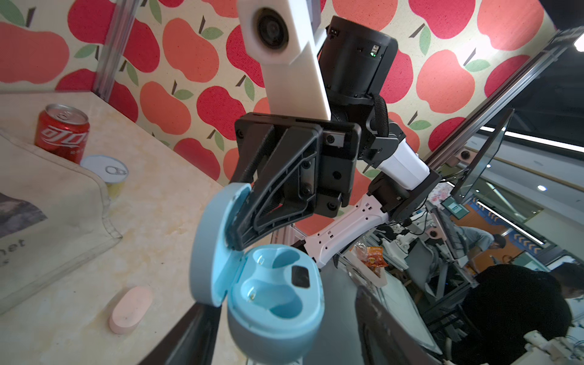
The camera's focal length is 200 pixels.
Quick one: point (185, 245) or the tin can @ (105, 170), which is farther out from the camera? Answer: Point (185, 245) is deeper.
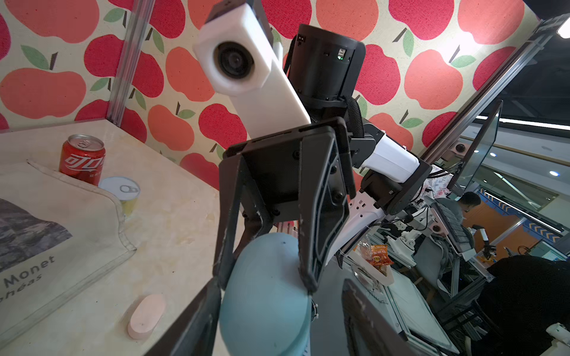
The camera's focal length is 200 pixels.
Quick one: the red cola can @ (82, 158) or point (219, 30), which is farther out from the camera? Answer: The red cola can @ (82, 158) is deeper.
